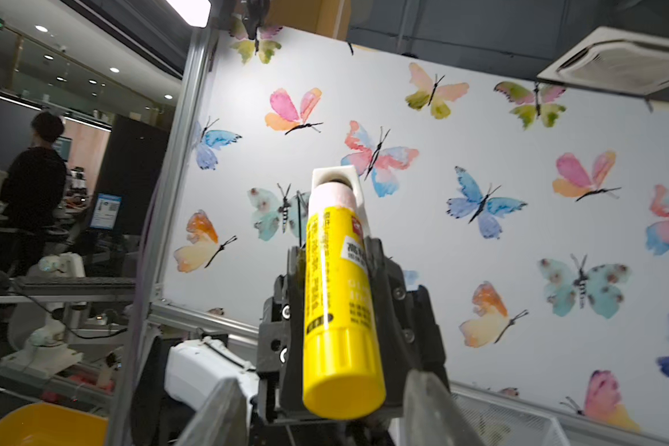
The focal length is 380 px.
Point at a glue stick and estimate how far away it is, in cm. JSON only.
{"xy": [342, 366], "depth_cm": 11.2}
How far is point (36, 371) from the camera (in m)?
1.123
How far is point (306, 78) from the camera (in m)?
0.747
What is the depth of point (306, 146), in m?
0.744
